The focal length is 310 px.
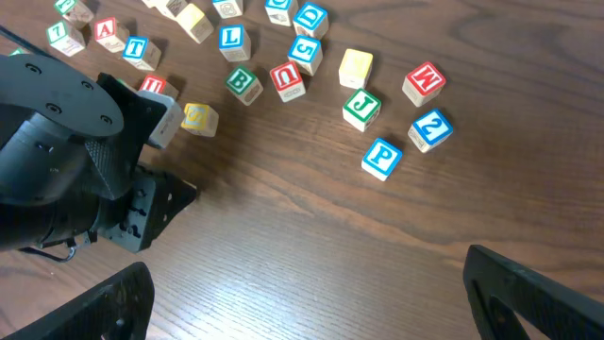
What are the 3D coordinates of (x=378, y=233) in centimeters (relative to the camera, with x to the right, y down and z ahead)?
(8.4, 6.9, 32.3)

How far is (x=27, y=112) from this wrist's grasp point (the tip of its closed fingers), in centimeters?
15.1

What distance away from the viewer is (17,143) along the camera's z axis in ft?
0.475

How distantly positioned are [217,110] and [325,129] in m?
0.139

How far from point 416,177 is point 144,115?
0.269m

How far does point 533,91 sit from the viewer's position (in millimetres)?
325

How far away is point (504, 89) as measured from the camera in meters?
0.331

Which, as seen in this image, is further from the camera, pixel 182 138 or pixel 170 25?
pixel 170 25

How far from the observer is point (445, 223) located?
0.313m

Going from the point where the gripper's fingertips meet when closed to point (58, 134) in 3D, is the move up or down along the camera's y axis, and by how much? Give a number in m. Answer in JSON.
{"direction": "up", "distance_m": 0.052}

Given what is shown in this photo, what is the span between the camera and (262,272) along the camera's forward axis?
335 mm

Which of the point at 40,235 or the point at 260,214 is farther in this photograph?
the point at 260,214

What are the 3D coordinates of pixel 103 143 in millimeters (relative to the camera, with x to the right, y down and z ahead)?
(-117, -15, 182)

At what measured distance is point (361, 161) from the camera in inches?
13.45

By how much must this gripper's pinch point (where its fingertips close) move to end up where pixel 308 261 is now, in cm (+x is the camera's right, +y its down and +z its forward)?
(1.0, 6.5, 23.5)

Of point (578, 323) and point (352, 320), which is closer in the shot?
point (578, 323)

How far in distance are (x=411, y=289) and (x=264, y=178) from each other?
0.637ft

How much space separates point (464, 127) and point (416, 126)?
0.065 metres

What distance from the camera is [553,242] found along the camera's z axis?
0.293 m

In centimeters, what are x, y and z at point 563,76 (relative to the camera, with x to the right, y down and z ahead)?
(28.3, -9.8, 32.3)

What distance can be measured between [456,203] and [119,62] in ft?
1.540

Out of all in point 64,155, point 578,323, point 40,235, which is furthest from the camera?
point 40,235

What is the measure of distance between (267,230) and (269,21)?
10.56 inches

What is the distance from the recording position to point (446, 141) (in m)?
0.330

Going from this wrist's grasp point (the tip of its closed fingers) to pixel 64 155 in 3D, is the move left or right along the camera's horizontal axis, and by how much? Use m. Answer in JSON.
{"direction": "left", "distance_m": 0.125}

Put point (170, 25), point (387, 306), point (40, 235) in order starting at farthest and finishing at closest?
1. point (170, 25)
2. point (387, 306)
3. point (40, 235)

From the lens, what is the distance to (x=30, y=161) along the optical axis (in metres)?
0.152
